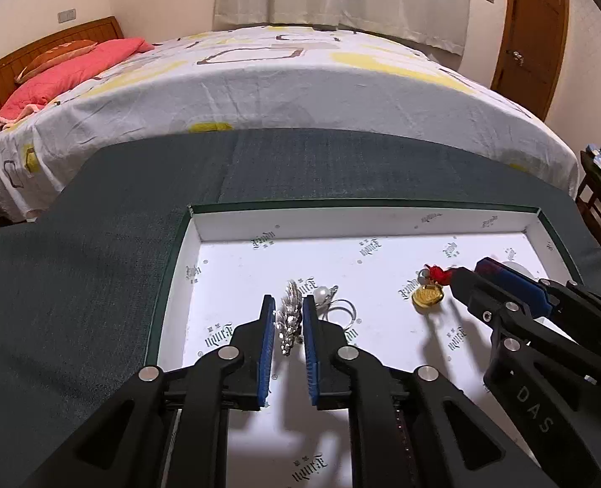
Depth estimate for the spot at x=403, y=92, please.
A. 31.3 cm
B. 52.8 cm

A. 31.3 cm

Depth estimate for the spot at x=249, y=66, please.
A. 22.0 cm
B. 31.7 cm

B. 31.7 cm

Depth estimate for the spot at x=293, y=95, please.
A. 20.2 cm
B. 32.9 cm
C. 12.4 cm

B. 32.9 cm

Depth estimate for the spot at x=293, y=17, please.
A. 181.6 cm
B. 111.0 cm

B. 111.0 cm

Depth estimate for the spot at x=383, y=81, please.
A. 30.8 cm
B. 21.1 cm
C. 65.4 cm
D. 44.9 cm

A. 30.8 cm

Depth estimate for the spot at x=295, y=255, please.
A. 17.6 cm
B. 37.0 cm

A. 17.6 cm

